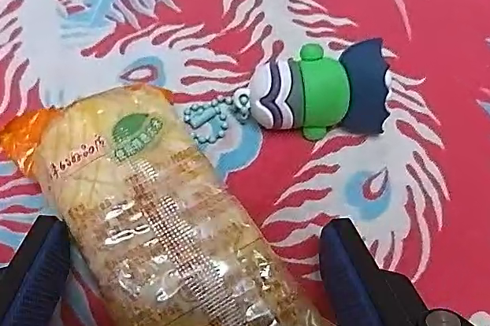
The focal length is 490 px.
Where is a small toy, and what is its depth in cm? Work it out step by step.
Pixel: (312, 91)
Edges: (315, 43), (323, 136)
Span in the image = √((323 - 315)² + (136 - 43)²) = 93 px
Actual span ≈ 2.9 cm
Depth = focal length · actual span / span in the image = 490 · 2.9 / 93 = 15.3 cm
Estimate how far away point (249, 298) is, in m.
0.102
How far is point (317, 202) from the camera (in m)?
0.138
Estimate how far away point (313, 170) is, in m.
0.145
